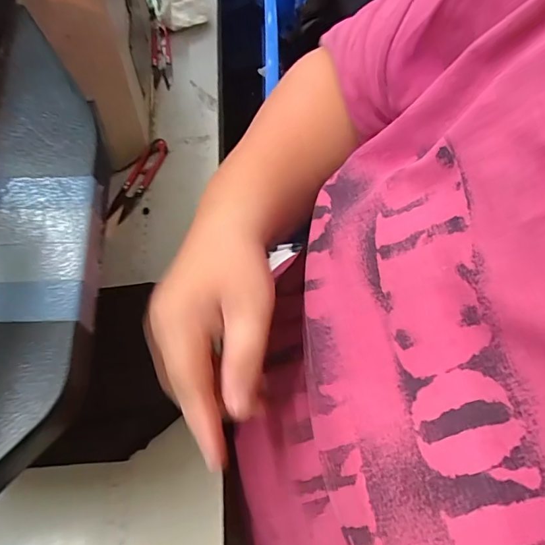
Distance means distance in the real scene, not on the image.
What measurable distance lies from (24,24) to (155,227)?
196mm

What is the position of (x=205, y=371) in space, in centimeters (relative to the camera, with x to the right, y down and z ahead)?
(-3.5, 5.1, 22.8)

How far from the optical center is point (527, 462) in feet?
0.56

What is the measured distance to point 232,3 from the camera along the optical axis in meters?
0.82

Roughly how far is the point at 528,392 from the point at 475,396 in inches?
0.83

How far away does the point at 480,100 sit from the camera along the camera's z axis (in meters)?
0.22

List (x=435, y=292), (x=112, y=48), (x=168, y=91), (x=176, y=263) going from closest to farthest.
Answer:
(x=435, y=292) < (x=176, y=263) < (x=112, y=48) < (x=168, y=91)

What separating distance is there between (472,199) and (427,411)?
103 mm

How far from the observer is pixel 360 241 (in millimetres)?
250

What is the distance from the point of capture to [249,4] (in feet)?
2.82

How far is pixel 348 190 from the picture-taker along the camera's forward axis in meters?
0.28

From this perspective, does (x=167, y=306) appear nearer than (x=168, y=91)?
Yes

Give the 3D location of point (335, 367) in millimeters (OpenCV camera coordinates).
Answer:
(34, 52, 240)

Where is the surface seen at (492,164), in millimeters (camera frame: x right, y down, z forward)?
(104, -51, 211)

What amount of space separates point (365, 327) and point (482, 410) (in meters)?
0.07

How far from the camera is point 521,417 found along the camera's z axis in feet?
0.58

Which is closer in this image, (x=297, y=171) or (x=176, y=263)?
(x=176, y=263)

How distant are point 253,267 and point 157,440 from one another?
0.583 ft

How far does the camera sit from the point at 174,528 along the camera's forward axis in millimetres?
314

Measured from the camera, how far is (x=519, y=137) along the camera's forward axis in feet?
0.66

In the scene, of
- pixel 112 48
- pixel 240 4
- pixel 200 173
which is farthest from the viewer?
pixel 240 4

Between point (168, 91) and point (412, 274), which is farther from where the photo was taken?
point (168, 91)

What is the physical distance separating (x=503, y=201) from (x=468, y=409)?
0.10 m
